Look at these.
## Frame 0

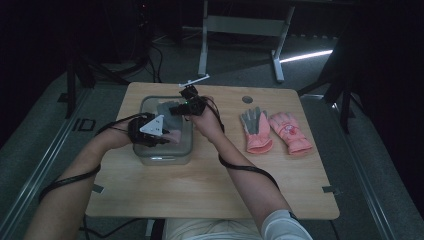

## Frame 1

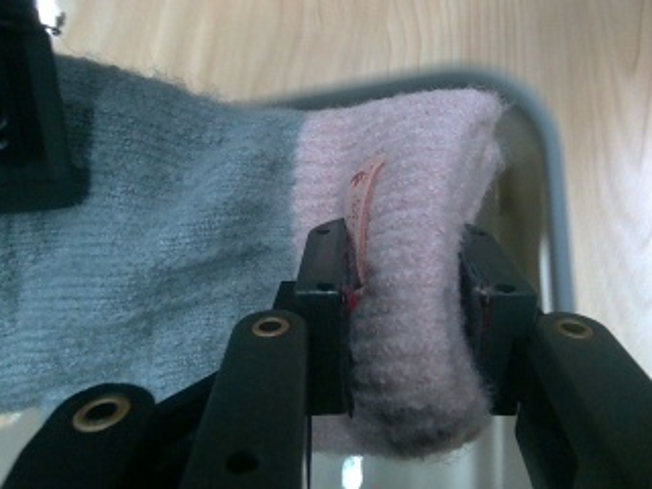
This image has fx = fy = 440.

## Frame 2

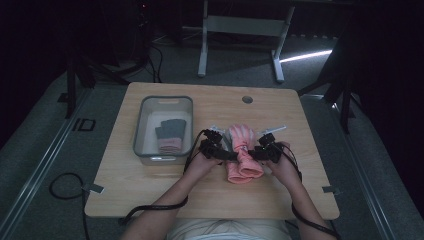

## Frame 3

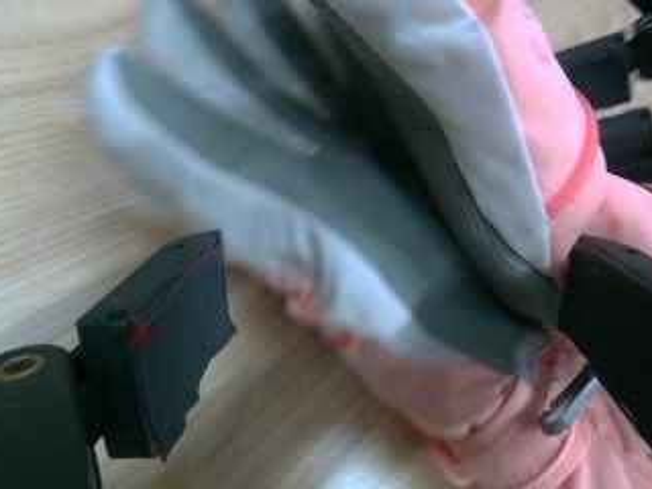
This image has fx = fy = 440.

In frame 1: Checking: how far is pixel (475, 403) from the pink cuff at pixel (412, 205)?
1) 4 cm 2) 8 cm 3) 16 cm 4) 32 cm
1) 4 cm

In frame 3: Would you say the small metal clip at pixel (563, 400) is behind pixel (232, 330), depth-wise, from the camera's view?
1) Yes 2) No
2) No

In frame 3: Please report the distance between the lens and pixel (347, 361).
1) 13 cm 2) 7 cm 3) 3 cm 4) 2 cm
1) 13 cm

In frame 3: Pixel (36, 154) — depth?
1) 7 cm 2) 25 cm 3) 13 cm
3) 13 cm

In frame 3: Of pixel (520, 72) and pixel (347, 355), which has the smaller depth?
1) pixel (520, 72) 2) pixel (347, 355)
1) pixel (520, 72)

